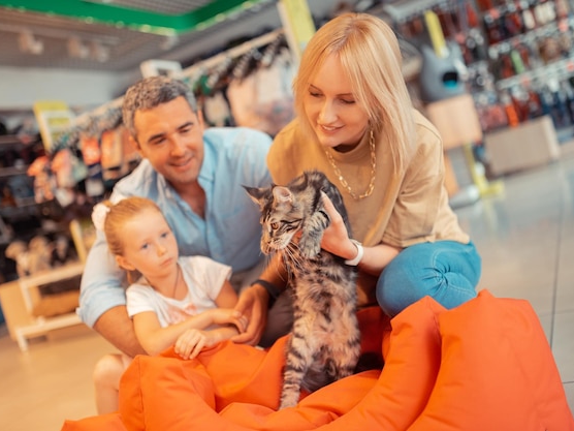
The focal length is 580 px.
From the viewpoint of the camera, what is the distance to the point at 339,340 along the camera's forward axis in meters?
1.64

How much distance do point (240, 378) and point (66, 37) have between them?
7553 mm

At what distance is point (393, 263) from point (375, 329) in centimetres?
25

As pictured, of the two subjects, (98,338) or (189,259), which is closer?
(189,259)

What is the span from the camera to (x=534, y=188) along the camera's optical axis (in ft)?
18.2

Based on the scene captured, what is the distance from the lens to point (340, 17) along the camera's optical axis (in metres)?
1.68

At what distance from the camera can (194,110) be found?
2.20 metres

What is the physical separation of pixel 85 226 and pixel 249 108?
83.7 inches

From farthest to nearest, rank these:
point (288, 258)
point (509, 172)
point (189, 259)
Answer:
point (509, 172) → point (189, 259) → point (288, 258)

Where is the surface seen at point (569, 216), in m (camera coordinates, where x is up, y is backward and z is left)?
(-0.01, -3.75, -1.82)

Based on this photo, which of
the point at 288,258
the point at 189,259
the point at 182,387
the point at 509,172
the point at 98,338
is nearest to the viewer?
the point at 182,387

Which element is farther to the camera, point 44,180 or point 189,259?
point 44,180

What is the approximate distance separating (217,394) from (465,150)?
515 centimetres

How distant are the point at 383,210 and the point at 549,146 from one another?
19.9ft

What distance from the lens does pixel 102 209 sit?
2.22 m

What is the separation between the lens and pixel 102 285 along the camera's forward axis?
213 centimetres

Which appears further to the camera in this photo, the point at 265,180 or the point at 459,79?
the point at 459,79

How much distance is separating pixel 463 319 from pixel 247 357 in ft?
2.28

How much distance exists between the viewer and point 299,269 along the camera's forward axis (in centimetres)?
163

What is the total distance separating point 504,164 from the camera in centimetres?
743

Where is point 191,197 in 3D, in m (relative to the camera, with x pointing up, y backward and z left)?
(0.07, -2.32, 0.39)

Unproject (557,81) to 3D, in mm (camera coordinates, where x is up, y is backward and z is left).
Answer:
(1699, -7352, -3430)

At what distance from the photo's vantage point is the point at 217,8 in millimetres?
8873
